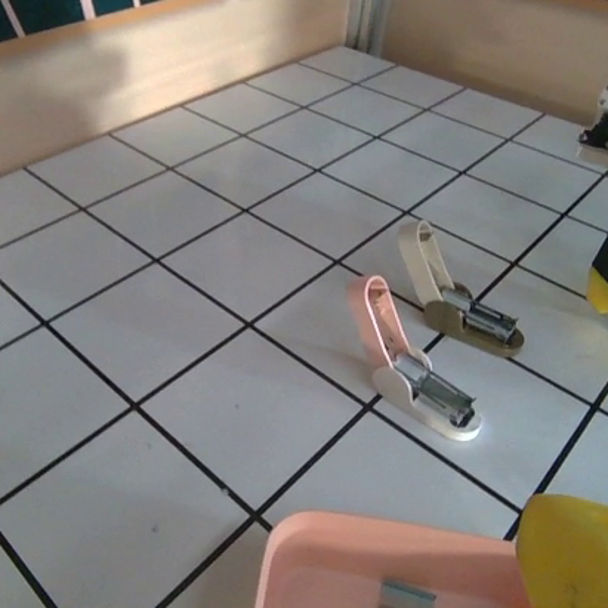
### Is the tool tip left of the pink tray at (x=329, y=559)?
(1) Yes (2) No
1

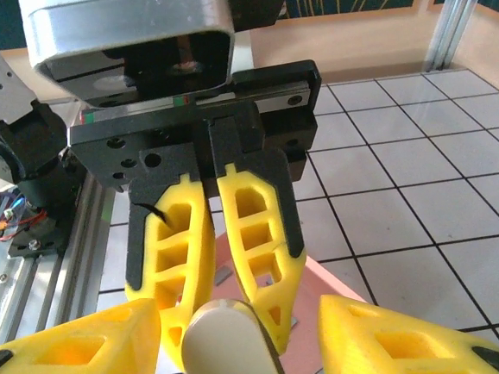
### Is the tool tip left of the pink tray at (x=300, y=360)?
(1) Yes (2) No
1

